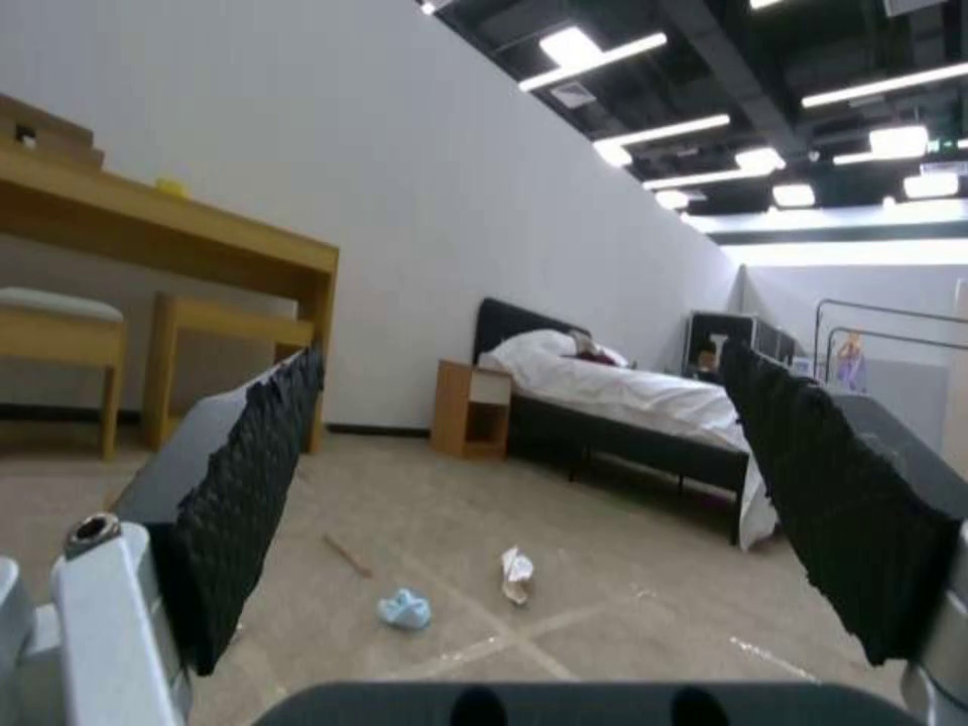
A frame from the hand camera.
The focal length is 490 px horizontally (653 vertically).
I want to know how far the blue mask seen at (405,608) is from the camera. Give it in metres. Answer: 1.073
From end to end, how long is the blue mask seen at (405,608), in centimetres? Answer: 11.9
